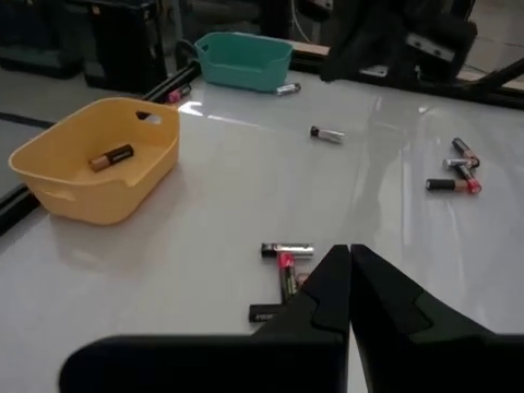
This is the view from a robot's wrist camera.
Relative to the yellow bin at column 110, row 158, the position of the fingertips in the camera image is lower.
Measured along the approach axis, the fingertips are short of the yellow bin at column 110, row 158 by 11.6 inches.
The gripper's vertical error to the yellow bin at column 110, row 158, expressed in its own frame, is 1.5 inches down.
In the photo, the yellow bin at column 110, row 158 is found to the left of the gripper.
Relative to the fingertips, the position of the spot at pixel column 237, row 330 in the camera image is lower.
